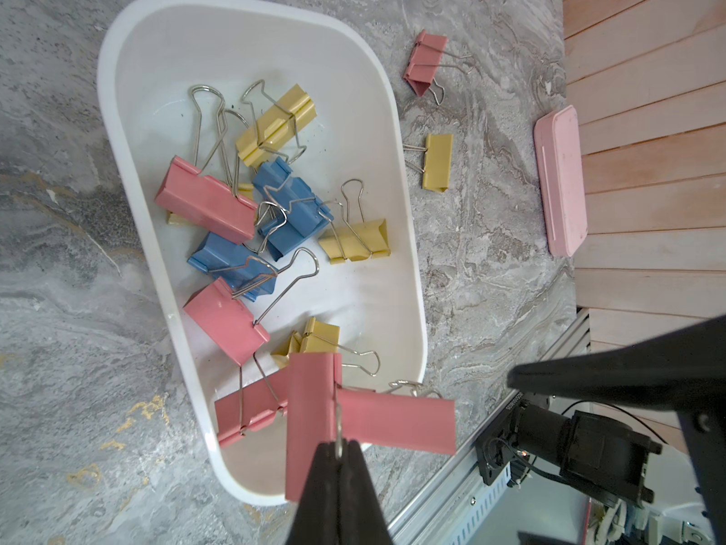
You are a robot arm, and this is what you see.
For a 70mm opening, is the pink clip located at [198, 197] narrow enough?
yes
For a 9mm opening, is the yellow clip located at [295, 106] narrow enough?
no
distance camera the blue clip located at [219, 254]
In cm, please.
Approximately 17.9cm.
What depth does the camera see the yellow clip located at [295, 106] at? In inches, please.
About 6.9in from the camera.
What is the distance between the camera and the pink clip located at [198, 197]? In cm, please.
The depth is 16.5cm.
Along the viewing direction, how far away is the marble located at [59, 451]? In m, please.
Close to 0.164m.
